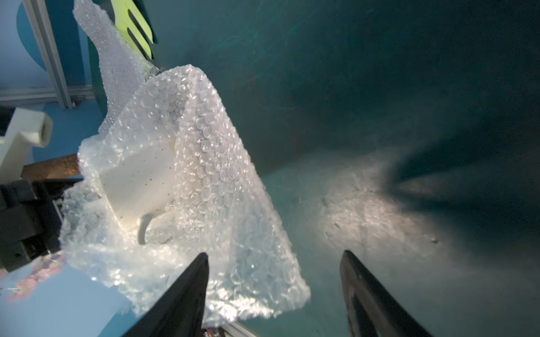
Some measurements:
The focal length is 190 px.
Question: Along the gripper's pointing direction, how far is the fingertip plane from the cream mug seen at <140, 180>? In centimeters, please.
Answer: Roughly 8.1 centimeters

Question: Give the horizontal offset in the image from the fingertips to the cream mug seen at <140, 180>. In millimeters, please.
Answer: Left by 116 millimeters

